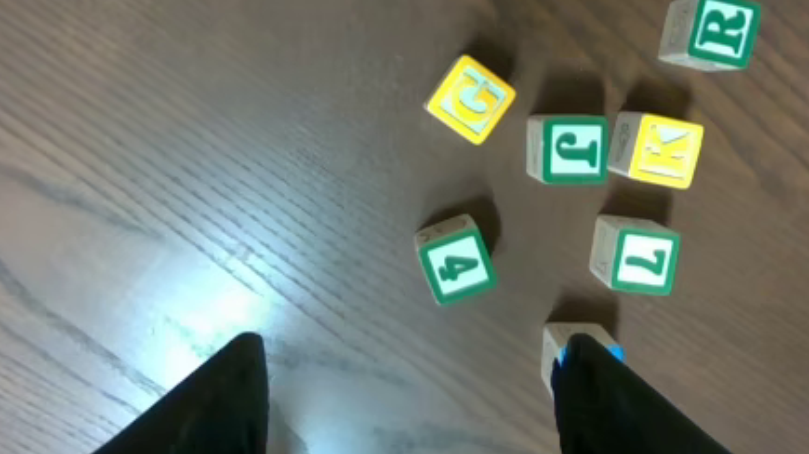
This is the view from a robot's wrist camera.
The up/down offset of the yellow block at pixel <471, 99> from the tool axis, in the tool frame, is 2.3 cm down.
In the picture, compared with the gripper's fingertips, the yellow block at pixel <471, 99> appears higher.
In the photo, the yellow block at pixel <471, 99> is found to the right of the gripper.
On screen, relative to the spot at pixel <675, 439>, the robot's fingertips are higher.
